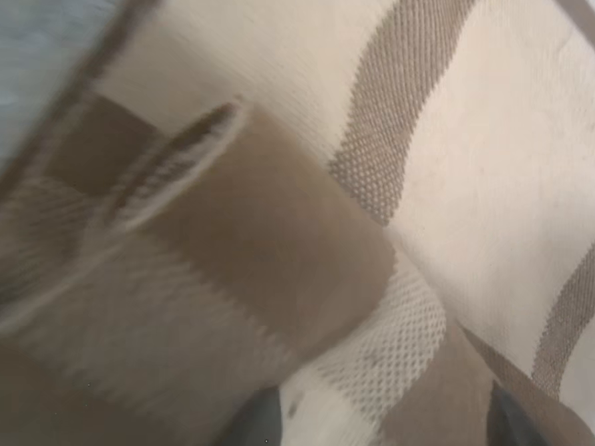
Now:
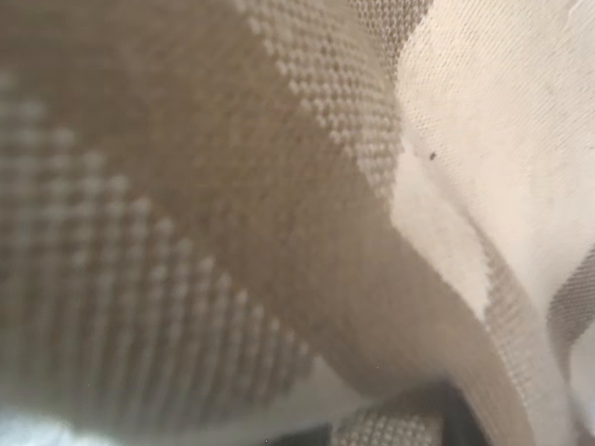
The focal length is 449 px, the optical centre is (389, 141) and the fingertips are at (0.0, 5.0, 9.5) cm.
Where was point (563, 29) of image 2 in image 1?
[556, 67]
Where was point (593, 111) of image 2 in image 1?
[585, 129]
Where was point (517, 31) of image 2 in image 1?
[518, 72]
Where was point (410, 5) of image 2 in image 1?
[435, 61]
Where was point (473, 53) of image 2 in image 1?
[485, 93]
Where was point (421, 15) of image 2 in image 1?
[443, 68]
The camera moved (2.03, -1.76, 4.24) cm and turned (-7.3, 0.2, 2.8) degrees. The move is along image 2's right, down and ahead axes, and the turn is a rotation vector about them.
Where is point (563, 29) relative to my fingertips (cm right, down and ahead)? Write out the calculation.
Match in image 1: (556, 67)
Lens distortion: small, but non-square pixels can throw off triangulation
Estimated depth: about 17.5 cm
Right of the camera: about 6.8 cm
Down from the camera: about -4.1 cm
From the fingertips = (right, down, depth) - fingertips = (6.8, -4.1, 17.5) - (0.0, 5.0, 9.5) = (6.8, -9.1, 8.0) cm
If I closed now, would that point be between the fingertips? no
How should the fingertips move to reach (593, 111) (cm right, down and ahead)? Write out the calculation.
Match in image 1: (585, 129)
Lens distortion: small, but non-square pixels can throw off triangulation
Estimated depth: about 19.5 cm
Right of the camera = (x - centre x) * depth / focal length = (593 - 389) * 19.5 / 449 = 8.9 cm
Down from the camera = (y - centre y) * depth / focal length = (111 - 141) * 19.5 / 449 = -1.3 cm
From the fingertips = (right, down, depth) - fingertips = (8.9, -1.3, 19.5) - (0.0, 5.0, 9.5) = (8.9, -6.3, 10.0) cm
If I closed now, would that point be between the fingertips? no
